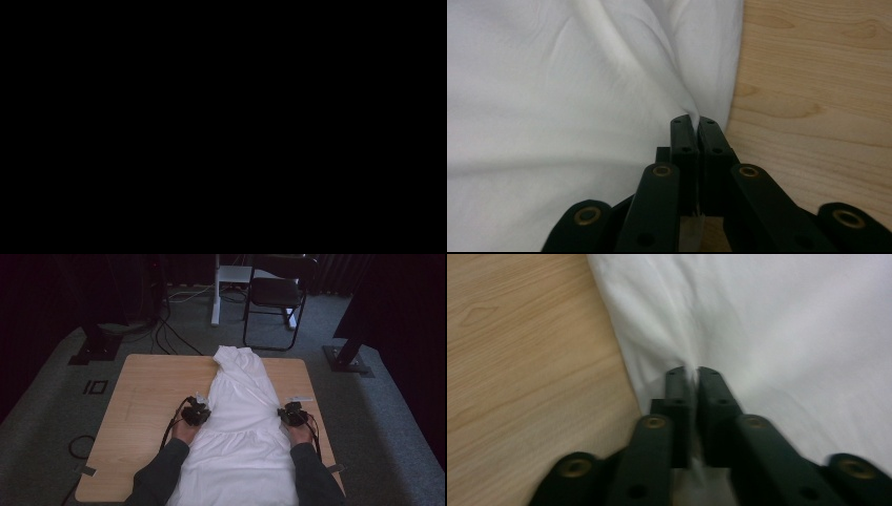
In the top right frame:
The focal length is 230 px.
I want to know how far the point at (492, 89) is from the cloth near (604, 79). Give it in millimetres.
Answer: 68 mm.
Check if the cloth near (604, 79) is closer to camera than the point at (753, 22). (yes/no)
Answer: Yes.
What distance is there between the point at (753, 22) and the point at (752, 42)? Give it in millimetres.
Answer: 18 mm.
